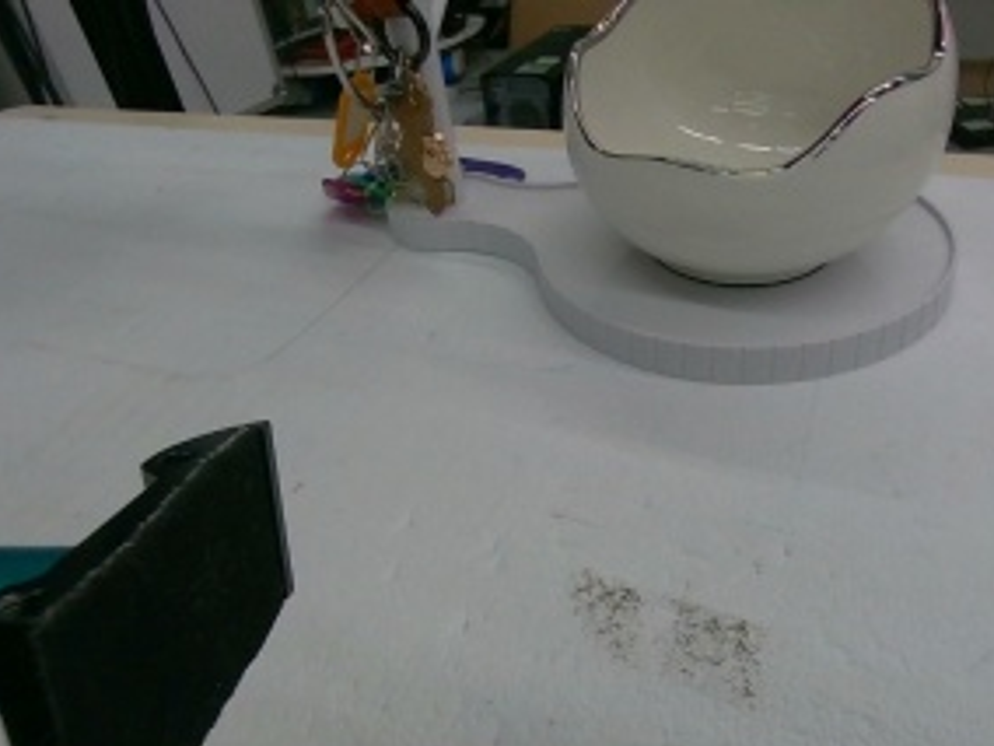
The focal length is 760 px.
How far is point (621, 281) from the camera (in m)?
0.293
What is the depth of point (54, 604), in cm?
5.5
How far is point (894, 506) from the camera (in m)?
0.215
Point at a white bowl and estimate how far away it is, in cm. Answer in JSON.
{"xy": [761, 110], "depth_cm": 31.2}
